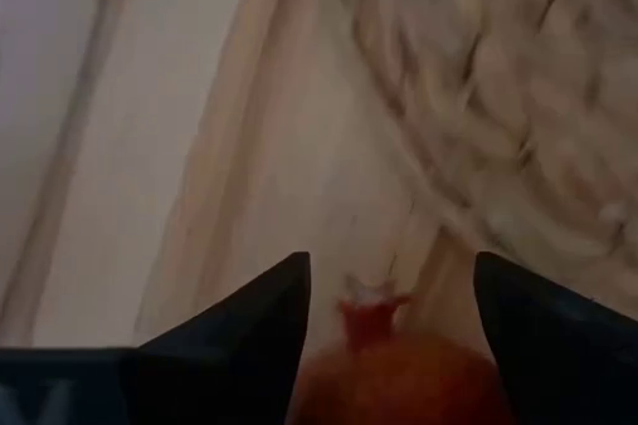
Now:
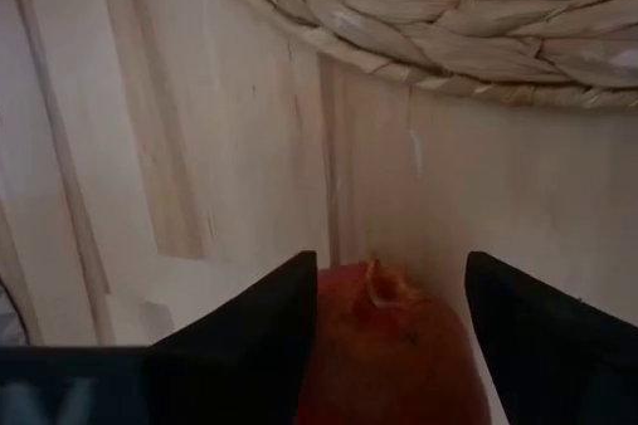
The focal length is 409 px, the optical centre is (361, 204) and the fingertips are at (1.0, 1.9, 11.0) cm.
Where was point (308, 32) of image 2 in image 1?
[454, 210]
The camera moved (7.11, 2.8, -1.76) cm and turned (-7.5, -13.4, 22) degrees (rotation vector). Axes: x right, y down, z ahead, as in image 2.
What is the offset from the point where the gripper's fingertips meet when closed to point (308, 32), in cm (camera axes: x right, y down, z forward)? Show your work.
Same point in image 1: (454, 210)
Lens distortion: small
With the camera's turn undone = (454, 210) rotated by (7.5, 13.4, -22) degrees = (546, 97)
Disparity in x = 546 - 308 = 238 px
Pixels from centre = 546 - 361 = 185 px
Depth = (focal length · move right - pixels from centre · move ahead) / disparity = (409 · 7.11 - 185 · (-1.76)) / 238 = (2907.99 - (-325.6)) / 238 = 3233.59 / 238 = 13.6 cm
Right of the camera = (x - centre x) · depth / focal length = (308 - 361) · 13.6 / 409 = -1.8 cm
Down from the camera = (y - centre y) · depth / focal length = (32 - 204) · 13.6 / 409 = -5.7 cm
From the fingertips = (right, down, depth) - fingertips = (-1.8, -5.7, 13.6) - (1.0, 1.9, 11.0) = (-2.8, -7.6, 2.6) cm
If I closed now, would that point be between the fingertips? no
